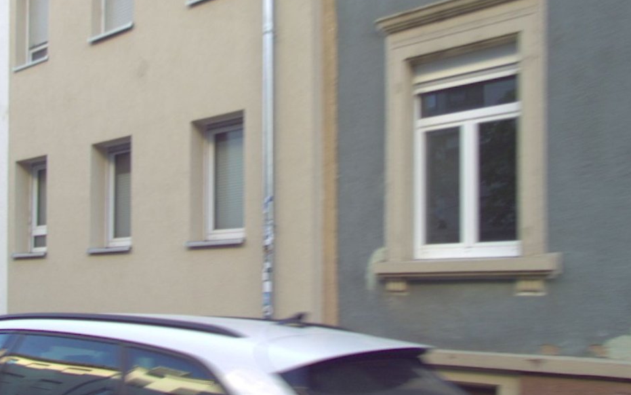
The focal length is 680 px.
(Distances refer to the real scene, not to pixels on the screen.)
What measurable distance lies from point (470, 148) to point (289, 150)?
5.68 feet

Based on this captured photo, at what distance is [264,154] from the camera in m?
7.22

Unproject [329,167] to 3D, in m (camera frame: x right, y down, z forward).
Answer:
(0.11, -0.28, 7.02)

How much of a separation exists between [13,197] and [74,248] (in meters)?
1.74

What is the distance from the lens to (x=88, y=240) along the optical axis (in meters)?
8.62

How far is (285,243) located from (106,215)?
10.3ft

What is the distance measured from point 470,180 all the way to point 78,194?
5.14 metres

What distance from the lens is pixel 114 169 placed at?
8997 mm

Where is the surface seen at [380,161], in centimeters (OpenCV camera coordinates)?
(59, -32, 672)

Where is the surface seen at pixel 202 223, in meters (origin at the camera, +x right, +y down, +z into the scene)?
(-1.33, 0.29, 7.81)

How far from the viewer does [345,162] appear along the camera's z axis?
6.92 m

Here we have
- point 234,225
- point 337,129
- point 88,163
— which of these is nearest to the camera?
point 337,129

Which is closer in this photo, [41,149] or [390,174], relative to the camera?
[390,174]

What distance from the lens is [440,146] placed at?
264 inches

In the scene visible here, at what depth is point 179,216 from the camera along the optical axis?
25.6 feet

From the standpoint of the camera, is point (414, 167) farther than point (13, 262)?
No

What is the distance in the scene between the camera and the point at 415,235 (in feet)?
21.5

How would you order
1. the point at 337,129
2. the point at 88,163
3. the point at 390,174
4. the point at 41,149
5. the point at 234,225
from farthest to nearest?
the point at 41,149 > the point at 88,163 > the point at 234,225 > the point at 337,129 > the point at 390,174

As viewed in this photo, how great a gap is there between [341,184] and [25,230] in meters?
5.37

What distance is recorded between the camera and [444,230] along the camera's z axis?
6.59m

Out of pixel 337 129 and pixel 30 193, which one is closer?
pixel 337 129

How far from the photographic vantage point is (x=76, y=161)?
29.3 feet

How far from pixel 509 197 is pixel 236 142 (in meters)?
4.35
